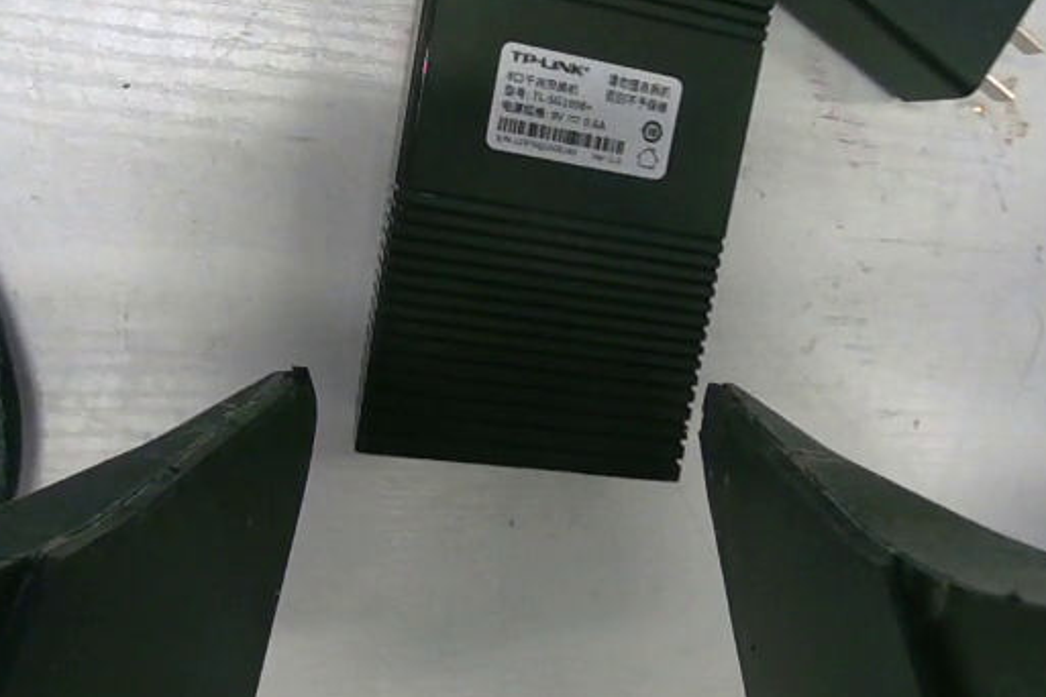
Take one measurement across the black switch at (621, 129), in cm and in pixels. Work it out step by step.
Real size: about 6.6 cm
Edge pixels: (409, 95), (743, 150)
Size in the image = sqrt((743 - 409)^2 + (150 - 95)^2) = 338 px
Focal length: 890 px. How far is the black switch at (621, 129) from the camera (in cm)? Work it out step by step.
Distance from the camera = focal length * real size / size in the image = 890 * 6.6 / 338 = 17.4 cm
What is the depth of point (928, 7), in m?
0.18
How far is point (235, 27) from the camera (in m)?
0.17
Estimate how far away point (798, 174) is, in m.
0.20
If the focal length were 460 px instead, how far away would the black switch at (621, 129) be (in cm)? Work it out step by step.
Distance from the camera = focal length * real size / size in the image = 460 * 6.6 / 338 = 9.0 cm
